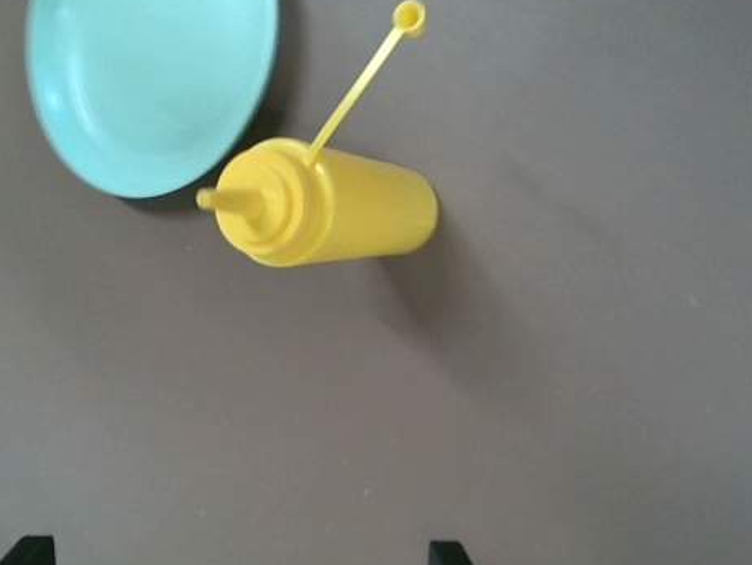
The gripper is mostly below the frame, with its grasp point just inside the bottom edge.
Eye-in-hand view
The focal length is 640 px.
Query: Left or right of the gripper: the yellow plastic squeeze bottle?
Result: right
Query: In the end effector's frame, what displacement reaches the mint-green plate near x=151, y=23? [millimetres]
Result: left 76 mm / up 224 mm / forward 276 mm
Query: how far is the yellow plastic squeeze bottle in front of gripper along the direction its pointing
[millimetres]
Result: 65 mm
Query: vertical offset of the yellow plastic squeeze bottle from the tool axis in the gripper's frame? [millimetres]
Result: up 93 mm
